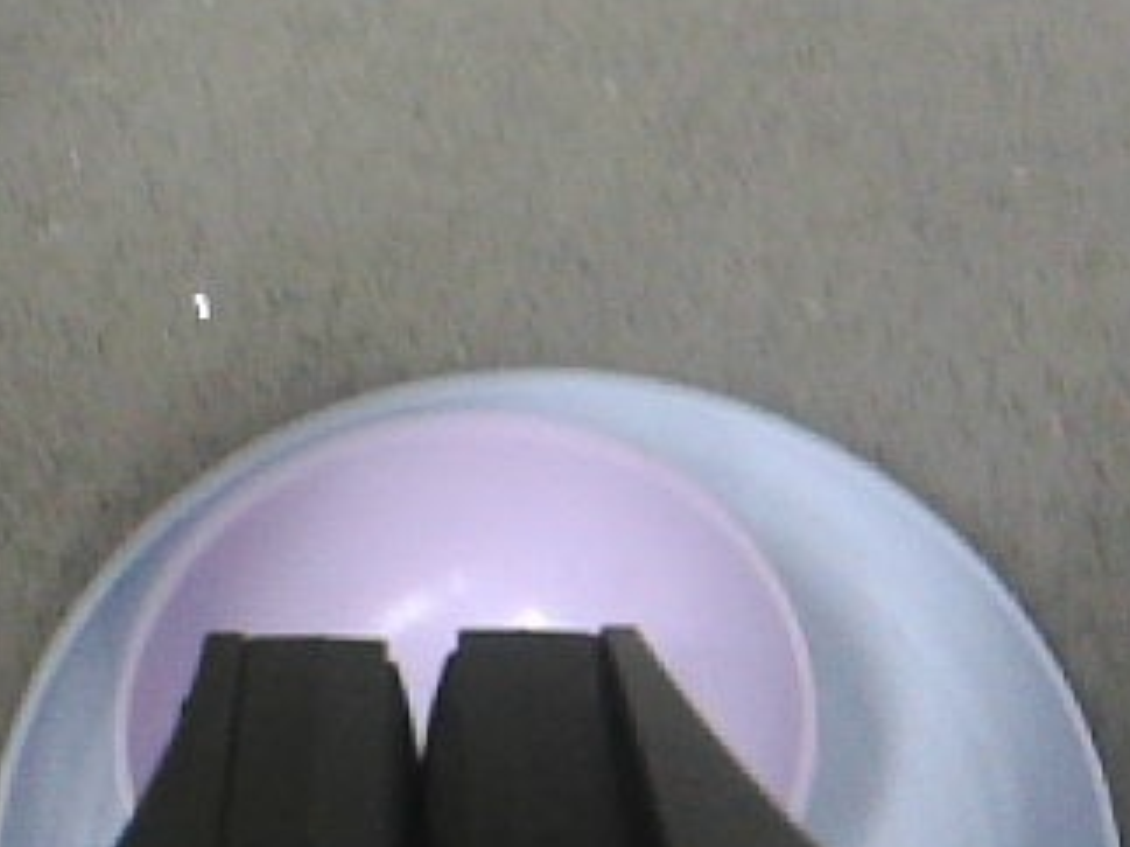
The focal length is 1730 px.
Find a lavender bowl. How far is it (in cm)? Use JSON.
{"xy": [432, 526], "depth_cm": 38.8}
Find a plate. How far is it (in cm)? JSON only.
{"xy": [960, 799], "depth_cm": 36.4}
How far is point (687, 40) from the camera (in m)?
0.56
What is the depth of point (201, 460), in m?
0.45
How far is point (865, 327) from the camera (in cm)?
46.7
